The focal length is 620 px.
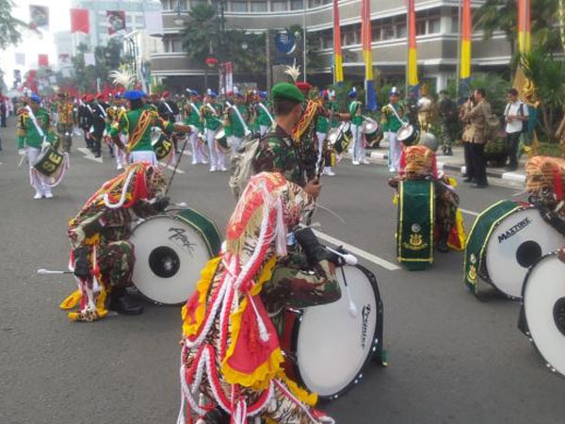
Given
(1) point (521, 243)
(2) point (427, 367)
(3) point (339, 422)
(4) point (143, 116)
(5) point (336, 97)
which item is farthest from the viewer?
(5) point (336, 97)

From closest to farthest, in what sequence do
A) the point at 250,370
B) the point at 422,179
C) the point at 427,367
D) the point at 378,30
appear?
the point at 250,370 → the point at 427,367 → the point at 422,179 → the point at 378,30

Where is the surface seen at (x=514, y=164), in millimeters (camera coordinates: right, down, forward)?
(4891, -1002, 12984)

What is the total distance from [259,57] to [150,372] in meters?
46.7

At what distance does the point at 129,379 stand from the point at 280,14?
52.7 meters

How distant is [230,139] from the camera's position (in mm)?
16141

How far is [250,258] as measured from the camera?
8.37ft

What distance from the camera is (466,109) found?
40.1 feet

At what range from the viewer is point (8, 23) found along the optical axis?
5238cm

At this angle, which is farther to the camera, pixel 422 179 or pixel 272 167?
pixel 422 179

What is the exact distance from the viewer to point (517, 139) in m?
12.9

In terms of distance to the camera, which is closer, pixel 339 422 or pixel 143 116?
pixel 339 422

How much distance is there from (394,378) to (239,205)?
2.02m

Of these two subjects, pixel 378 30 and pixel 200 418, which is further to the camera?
pixel 378 30

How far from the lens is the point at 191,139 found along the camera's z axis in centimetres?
1745

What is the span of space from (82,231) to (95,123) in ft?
50.8

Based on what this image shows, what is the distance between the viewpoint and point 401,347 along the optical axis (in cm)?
450

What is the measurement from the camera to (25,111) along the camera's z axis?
37.1 ft

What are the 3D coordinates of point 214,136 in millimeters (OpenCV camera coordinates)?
(-1745, -1938, 15750)

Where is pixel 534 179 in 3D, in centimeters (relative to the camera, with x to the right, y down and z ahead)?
(189, -24, 462)

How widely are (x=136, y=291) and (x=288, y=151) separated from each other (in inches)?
101

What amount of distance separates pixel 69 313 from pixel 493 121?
9161 millimetres

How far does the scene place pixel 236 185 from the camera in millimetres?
3479
